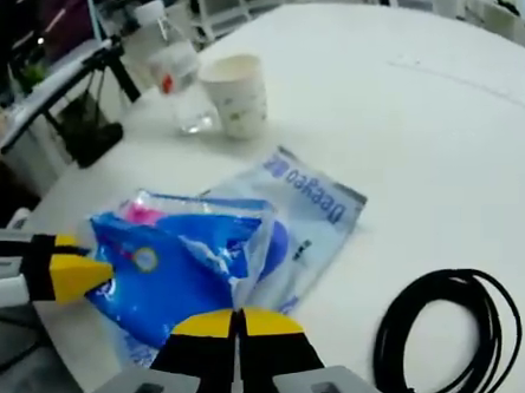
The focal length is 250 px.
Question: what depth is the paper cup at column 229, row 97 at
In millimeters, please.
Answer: I'd say 229 millimeters.

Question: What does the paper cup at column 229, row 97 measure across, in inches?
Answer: Looks like 2.1 inches.

